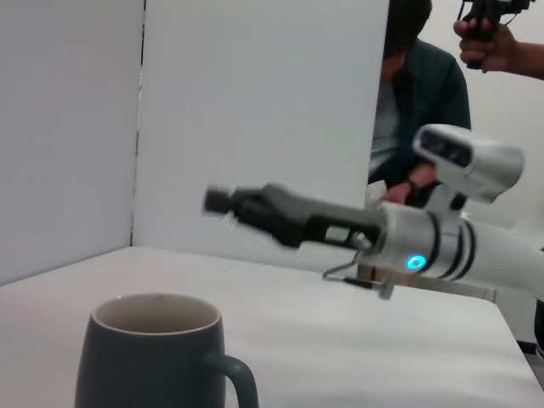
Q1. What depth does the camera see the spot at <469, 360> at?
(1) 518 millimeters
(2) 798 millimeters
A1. (1) 518 millimeters

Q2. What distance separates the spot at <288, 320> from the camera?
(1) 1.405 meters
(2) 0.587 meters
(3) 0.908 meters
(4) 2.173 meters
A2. (2) 0.587 meters

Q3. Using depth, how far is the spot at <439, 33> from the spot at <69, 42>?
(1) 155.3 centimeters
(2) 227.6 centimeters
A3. (1) 155.3 centimeters

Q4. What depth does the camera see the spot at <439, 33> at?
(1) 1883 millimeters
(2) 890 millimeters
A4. (1) 1883 millimeters

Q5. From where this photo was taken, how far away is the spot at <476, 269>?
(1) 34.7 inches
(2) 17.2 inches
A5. (2) 17.2 inches

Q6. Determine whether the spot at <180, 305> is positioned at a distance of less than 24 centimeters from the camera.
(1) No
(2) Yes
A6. (1) No

